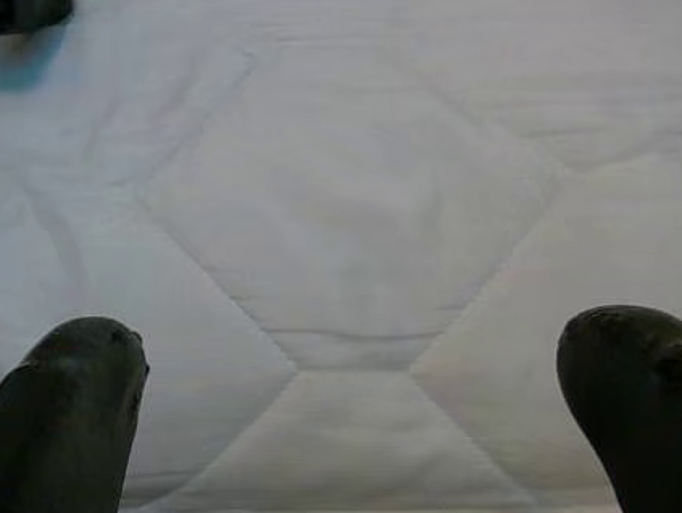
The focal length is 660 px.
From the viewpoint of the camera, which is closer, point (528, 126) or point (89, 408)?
point (89, 408)

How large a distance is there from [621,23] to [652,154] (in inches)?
2.30

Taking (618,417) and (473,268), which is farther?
(473,268)

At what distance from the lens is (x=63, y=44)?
274 mm

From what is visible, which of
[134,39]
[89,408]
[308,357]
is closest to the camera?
[89,408]

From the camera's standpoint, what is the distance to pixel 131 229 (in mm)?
232

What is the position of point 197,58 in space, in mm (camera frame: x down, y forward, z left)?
(-78, 264, 57)

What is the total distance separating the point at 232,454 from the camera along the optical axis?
8.67 inches

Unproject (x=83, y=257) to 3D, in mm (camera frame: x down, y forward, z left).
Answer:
(1, 230, 92)

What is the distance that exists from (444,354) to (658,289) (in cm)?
7.1

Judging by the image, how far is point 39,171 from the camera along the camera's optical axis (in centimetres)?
24.4

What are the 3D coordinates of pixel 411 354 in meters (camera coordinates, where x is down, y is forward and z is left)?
(0.033, 0.217, -0.023)

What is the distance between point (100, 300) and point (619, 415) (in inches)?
7.14

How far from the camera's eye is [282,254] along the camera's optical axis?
8.90 inches

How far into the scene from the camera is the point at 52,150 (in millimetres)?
248

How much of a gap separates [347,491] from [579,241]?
0.12 metres

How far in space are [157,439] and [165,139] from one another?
0.360 feet

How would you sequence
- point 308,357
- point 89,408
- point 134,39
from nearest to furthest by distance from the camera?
point 89,408
point 308,357
point 134,39

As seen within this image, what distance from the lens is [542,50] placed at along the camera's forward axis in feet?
0.83

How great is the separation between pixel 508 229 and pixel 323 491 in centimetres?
11.0

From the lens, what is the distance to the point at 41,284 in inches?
8.94

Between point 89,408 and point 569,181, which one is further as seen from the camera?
point 569,181

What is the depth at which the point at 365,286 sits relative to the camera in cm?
22.1
